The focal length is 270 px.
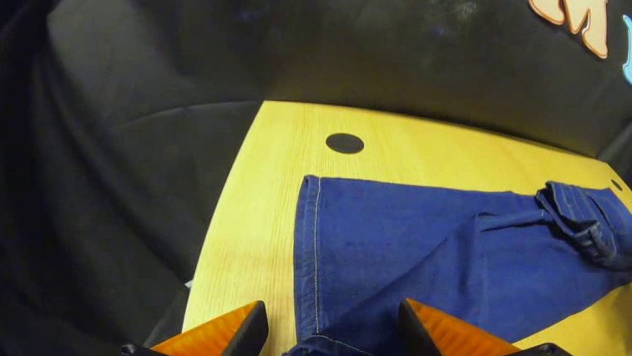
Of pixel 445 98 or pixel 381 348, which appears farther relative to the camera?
pixel 445 98

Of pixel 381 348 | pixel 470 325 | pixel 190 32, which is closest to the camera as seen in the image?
pixel 470 325

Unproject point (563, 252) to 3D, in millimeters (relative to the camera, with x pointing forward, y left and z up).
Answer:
(215, -310, -100)

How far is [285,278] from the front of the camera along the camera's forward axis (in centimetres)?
20.4

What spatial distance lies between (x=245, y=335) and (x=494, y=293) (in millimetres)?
215

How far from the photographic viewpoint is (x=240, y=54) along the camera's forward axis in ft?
1.266

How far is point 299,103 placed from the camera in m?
0.483

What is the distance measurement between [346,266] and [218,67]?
397 millimetres

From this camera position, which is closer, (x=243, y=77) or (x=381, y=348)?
(x=381, y=348)

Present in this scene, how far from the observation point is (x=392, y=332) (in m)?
0.158

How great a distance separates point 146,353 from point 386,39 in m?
0.484

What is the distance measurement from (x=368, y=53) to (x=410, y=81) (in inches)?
3.86

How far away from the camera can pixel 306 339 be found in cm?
15.2

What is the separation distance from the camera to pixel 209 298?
7.03 inches

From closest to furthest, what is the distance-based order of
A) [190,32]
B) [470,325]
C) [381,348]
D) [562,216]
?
[470,325], [381,348], [562,216], [190,32]

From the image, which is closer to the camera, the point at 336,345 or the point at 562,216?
the point at 336,345

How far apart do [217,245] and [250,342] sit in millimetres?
131

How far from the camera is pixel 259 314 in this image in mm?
134

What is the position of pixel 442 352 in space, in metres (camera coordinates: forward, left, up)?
(0.078, -0.051, -0.080)

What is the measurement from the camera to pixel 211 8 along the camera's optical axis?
1.025ft

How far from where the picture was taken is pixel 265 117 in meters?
0.432

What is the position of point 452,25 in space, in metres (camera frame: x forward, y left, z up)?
(0.335, -0.218, 0.297)

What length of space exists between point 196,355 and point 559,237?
15.52 inches
